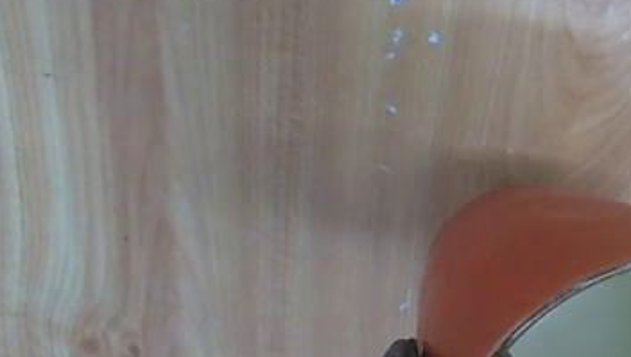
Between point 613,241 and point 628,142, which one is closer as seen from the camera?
point 613,241

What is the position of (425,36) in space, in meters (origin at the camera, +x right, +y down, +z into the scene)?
(0.023, -0.029, 0.164)

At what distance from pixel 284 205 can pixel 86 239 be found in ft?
0.16

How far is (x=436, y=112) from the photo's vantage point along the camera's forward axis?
17.1cm

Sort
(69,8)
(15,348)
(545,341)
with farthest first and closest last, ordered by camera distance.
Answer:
(15,348), (69,8), (545,341)

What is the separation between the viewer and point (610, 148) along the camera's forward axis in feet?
0.56

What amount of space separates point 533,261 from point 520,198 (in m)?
0.04

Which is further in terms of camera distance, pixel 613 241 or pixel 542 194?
pixel 542 194

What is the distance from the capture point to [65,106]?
183mm

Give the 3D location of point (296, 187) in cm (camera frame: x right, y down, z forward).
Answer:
(-0.4, 0.2, 18.5)

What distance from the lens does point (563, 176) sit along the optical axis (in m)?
0.17

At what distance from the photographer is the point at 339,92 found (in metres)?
0.17

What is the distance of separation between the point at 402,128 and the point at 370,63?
0.63 inches

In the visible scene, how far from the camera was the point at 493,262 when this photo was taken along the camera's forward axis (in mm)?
136

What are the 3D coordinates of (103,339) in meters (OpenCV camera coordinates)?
(-0.055, 0.043, 0.214)

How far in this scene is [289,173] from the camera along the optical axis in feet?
0.60

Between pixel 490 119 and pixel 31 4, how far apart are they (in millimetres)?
97

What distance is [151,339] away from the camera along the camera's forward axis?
21.2 centimetres

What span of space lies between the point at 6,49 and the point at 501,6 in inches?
4.05

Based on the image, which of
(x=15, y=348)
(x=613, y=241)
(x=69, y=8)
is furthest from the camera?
(x=15, y=348)

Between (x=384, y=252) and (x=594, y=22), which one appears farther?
(x=384, y=252)

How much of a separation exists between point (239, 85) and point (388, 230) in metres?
0.05

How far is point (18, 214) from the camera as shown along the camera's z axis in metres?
0.20
